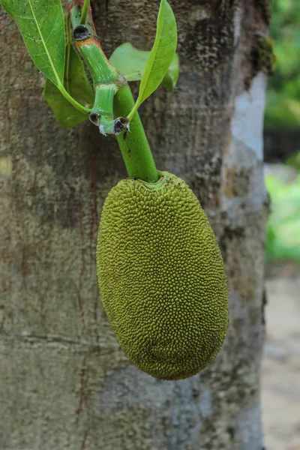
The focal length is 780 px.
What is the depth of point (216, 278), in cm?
67.6
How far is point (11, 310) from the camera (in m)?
0.845
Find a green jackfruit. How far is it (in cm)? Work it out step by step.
Position in the image: (161, 277)
Opposite edges: (142, 181), (182, 377)
Span in pixels = √((182 - 142)² + (377 - 181)²) = 200 px
True span ≈ 17.2 cm
Distance = focal length · true span / span in pixels = 780 · 17.2 / 200 = 67.1 cm
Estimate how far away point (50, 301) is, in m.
0.834
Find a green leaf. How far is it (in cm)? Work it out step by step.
Position in the image: (73, 88)
Opposite edges: (66, 126), (73, 47)
Span in pixels = √((73 - 66)² + (126 - 47)²) = 79 px
True span ≈ 7.7 cm
Distance = focal length · true span / span in pixels = 780 · 7.7 / 79 = 76.0 cm
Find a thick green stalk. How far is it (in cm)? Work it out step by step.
Position in the image: (134, 141)
Opposite edges: (120, 89), (145, 181)
Span in pixels = √((145 - 120)² + (181 - 89)²) = 95 px
True span ≈ 8.4 cm
Distance = focal length · true span / span in pixels = 780 · 8.4 / 95 = 69.0 cm
